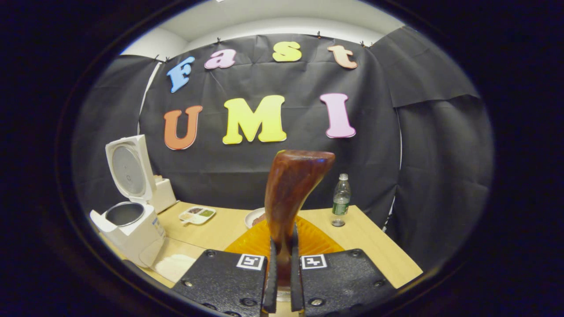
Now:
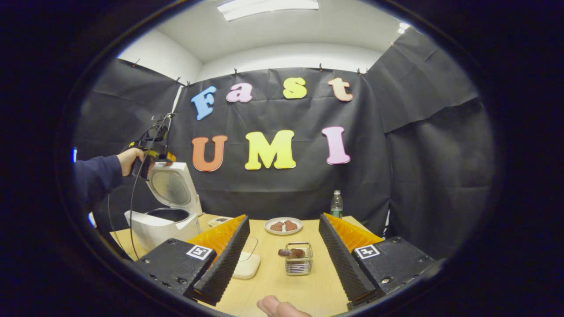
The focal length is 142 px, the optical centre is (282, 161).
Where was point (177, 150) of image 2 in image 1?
[149, 129]
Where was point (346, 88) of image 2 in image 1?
[349, 56]
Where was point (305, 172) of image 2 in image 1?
[298, 146]
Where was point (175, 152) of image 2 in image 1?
[147, 131]
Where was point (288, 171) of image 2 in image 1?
[276, 145]
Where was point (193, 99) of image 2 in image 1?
[169, 73]
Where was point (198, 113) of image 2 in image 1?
[172, 86]
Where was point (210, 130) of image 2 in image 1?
[184, 101]
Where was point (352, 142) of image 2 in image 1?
[357, 114]
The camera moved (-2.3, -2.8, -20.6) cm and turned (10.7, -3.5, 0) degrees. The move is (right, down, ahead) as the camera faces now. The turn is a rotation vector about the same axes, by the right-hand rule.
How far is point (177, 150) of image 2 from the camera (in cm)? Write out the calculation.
In image 1: (149, 129)
Lens distortion: too large to triangulate
Estimated depth ≈ 91.6 cm
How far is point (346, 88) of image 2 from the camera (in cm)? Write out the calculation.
In image 1: (349, 56)
Lens distortion: too large to triangulate
Estimated depth ≈ 98.1 cm
